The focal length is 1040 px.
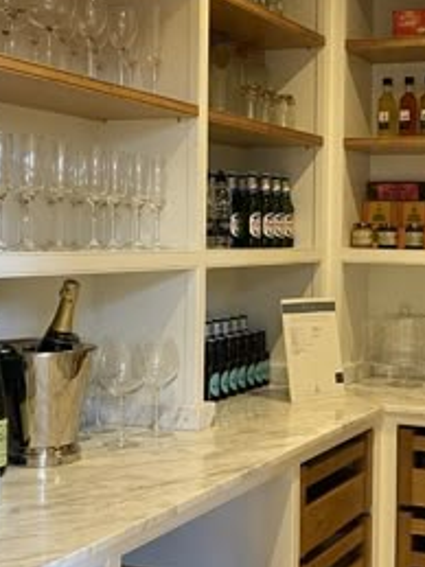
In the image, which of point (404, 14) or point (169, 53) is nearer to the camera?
point (169, 53)

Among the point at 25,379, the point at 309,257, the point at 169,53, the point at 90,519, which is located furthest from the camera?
the point at 309,257

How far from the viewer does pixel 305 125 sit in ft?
11.3

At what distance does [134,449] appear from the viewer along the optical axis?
2462mm

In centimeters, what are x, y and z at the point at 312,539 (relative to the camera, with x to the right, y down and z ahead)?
(26, 66, 267)

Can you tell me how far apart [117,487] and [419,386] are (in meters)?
1.61

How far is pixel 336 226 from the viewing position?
3.48m

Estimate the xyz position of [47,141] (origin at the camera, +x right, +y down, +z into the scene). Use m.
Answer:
(-0.36, -0.32, 2.36)

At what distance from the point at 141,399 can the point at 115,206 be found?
0.50 metres

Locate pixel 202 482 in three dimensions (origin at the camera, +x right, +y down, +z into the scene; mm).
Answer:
(-18, 408, 2143)

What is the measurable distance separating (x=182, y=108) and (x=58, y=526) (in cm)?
117

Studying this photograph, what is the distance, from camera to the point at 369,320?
375cm

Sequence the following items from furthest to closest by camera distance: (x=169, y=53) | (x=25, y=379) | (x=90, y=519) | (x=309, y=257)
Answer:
(x=309, y=257) → (x=169, y=53) → (x=25, y=379) → (x=90, y=519)

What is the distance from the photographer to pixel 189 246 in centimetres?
268

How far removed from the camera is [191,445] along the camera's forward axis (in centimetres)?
251

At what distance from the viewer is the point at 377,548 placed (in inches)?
123

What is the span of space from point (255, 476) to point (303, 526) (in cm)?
40

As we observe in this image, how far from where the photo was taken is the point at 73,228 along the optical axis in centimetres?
257

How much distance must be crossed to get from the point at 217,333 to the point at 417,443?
0.69 metres

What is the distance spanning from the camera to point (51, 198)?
2.37 m

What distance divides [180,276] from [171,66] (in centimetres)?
54

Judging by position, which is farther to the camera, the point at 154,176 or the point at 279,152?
the point at 279,152

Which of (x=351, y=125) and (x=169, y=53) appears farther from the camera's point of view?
(x=351, y=125)
